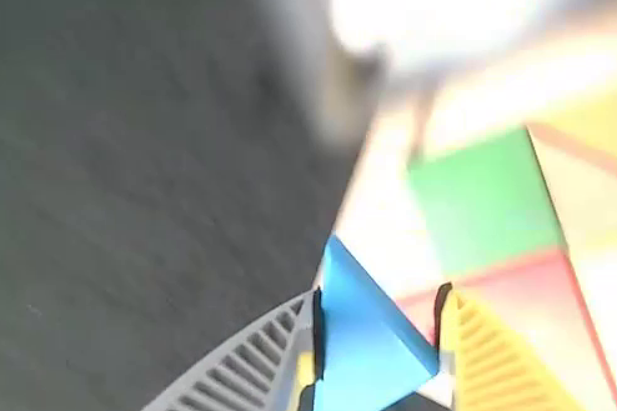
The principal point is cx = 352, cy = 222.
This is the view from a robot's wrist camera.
1. Determine the 3D coordinates of the green square in the camera frame, defined as x right, y down, z forward, and express them in metres.
(0.037, -0.008, 0.160)
2. Along the camera axes (x right, y down, z forward), how far is the small blue triangle from the camera in each direction? Give signed values in metres.
(0.006, 0.029, 0.122)
